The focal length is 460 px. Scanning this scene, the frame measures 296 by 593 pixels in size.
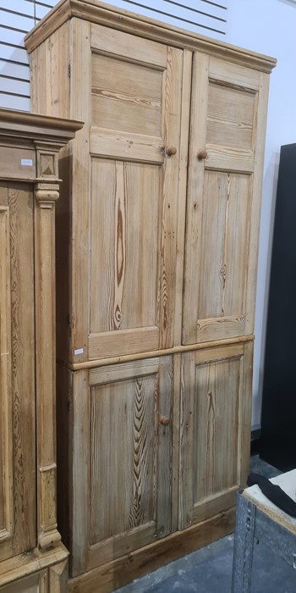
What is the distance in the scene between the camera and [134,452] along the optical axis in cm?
199

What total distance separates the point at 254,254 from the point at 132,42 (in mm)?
1079

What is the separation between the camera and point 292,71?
2906 millimetres

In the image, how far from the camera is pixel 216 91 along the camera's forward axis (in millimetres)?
2012

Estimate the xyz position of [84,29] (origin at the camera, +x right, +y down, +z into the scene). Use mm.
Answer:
(-223, -933, 1622)

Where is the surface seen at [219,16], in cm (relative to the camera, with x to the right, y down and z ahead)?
(40, -155, 256)

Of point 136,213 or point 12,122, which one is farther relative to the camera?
point 136,213

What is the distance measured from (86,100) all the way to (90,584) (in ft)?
6.26

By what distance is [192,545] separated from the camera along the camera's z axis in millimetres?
2219

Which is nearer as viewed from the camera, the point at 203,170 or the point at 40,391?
the point at 40,391

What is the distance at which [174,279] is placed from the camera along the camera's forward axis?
6.56 feet

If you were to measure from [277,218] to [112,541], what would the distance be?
200cm

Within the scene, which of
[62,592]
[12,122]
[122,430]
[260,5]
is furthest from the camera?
[260,5]

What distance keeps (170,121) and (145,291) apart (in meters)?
0.70

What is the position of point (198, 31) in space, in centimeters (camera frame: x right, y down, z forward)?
(27, -142, 250)

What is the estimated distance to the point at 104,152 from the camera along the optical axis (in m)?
1.73

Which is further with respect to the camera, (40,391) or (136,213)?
(136,213)

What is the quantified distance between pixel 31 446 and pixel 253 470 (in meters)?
1.81

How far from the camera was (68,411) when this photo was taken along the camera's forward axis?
5.88 feet

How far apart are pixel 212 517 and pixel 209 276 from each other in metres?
1.18

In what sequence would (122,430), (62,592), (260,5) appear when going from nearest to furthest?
(62,592)
(122,430)
(260,5)

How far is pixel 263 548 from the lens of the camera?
2.29 meters

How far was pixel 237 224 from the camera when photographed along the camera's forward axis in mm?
2182
